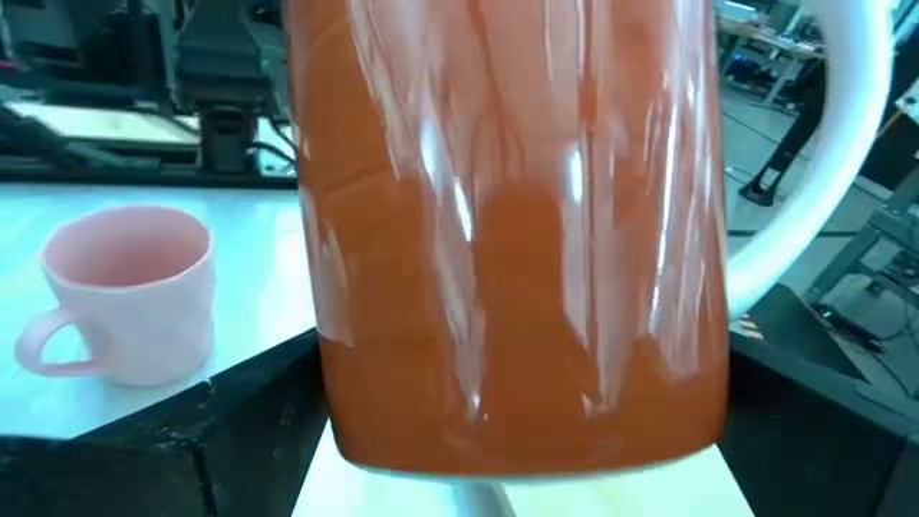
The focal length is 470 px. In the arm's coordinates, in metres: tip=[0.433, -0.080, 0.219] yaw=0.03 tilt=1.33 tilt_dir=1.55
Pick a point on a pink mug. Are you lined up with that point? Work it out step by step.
Pink mug: pixel (125, 257)
Where the gripper would land if lowered vertically: (507, 339)
Gap right in the image ≈ -0.207 m
Gap up in the image ≈ 0.166 m
Image right, in the arm's axes = (cos(yaw), sin(yaw)) = (cos(0.03), sin(0.03)) = (1.000, 0.030)
Image up, in the arm's axes = (-sin(yaw), cos(yaw)) = (-0.030, 1.000)
Move = gap right * image right + gap up * image up = -0.207 * (1.000, 0.030) + 0.166 * (-0.030, 1.000) = (-0.212, 0.160) m
New position = tip + move = (0.433, -0.080) + (-0.212, 0.160) = (0.221, 0.080) m
Distance to move = sqrt((-0.212)^2 + 0.160^2) = 0.266 m
Lined up (within 0.02 m)? 0.266 >= 0.02, so no
